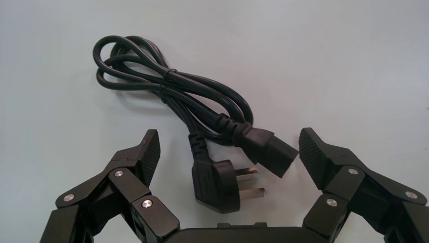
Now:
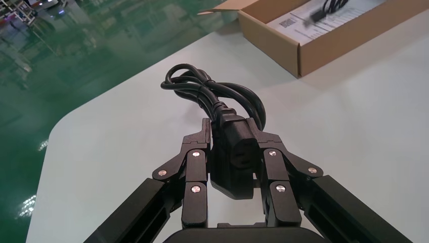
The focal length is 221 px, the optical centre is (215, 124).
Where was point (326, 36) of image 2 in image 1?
out of view
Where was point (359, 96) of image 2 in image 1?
out of view
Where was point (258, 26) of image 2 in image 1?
out of view
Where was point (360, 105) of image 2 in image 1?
out of view
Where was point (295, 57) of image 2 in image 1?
out of view
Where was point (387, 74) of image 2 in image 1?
out of view
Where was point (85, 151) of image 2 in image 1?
out of view
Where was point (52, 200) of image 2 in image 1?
out of view
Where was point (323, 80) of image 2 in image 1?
out of view
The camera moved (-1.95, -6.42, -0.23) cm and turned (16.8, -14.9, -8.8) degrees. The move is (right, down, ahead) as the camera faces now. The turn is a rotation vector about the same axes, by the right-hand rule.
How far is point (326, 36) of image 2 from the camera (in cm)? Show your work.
In image 1: out of view, so can't triangulate
Depth ≈ 28.1 cm
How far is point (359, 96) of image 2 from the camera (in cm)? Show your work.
In image 1: out of view, so can't triangulate
Depth ≈ 26.0 cm
